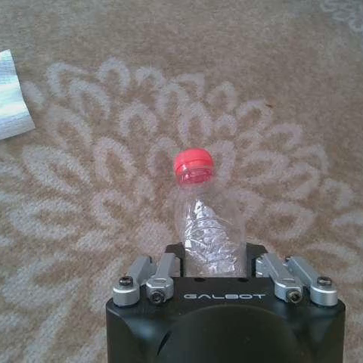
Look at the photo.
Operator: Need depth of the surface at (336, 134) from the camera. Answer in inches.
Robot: About 13.6 in from the camera.
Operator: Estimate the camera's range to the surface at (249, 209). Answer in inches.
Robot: 10.7 in.
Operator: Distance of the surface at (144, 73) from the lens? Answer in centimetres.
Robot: Roughly 35.1 cm from the viewpoint.
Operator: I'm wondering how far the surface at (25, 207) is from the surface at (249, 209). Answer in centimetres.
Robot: About 19.1 cm apart.
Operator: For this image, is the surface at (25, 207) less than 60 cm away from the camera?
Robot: Yes
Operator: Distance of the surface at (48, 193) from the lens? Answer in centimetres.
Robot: 25.4 cm or so.
